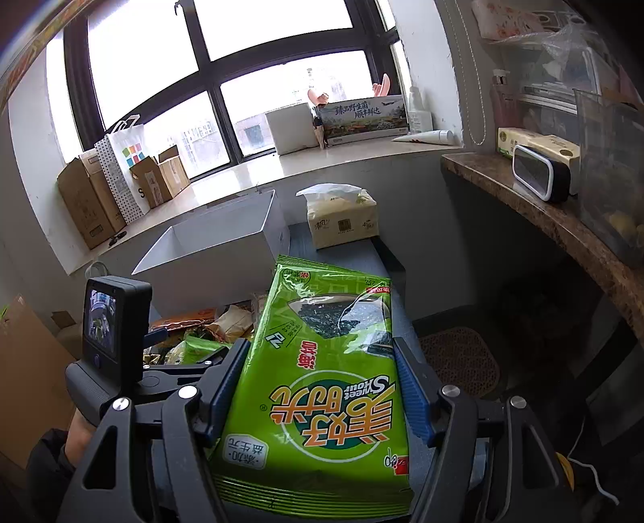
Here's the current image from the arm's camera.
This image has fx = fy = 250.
What's the range from the camera to the spot at (209,114)? (in m)
0.861

What's the range from the camera to the spot at (311,106)? (in m)
0.787

What's the range from the camera to the spot at (382,147)? (in m)
0.611

What's the range from the camera to the spot at (251,138)? (in m)
0.963

What's the range from the camera to the spot at (288,464)? (in m)
0.066

What's the range from the camera to the spot at (447,393)? (in m)
0.071

Distance from the spot at (251,138) to the spot at (382,147)? (in m)
0.652

For this image, determine the depth of the spot at (337,94). (in m)
0.869

